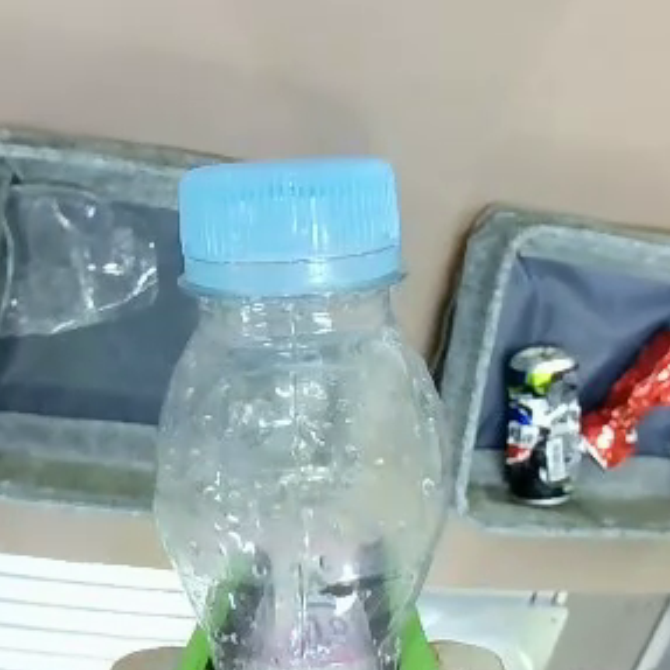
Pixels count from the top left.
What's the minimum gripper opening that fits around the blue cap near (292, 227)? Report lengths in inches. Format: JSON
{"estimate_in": 0.6}
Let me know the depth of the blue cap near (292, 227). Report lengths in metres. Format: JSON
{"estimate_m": 0.102}
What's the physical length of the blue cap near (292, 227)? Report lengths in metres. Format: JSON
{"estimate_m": 0.029}
